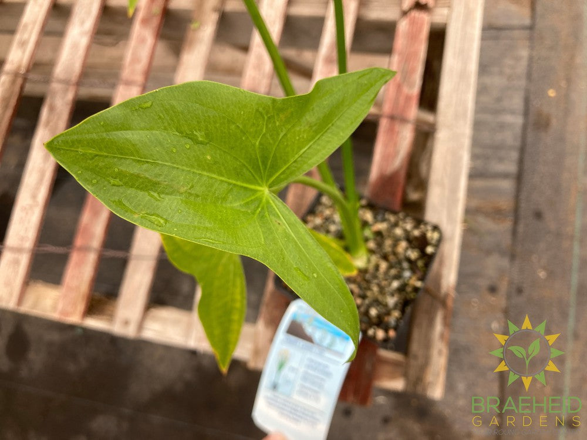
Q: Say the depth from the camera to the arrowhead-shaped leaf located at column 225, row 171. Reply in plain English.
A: It's about 28.2 cm away.
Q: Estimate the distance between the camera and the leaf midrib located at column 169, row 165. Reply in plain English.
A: I'd say 26.9 cm.
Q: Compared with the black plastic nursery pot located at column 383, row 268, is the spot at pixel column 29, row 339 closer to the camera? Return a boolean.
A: False
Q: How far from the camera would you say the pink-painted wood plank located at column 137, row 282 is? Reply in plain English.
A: It's roughly 47.6 cm from the lens.
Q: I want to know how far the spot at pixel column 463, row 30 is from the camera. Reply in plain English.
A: Estimated at 45.7 cm.
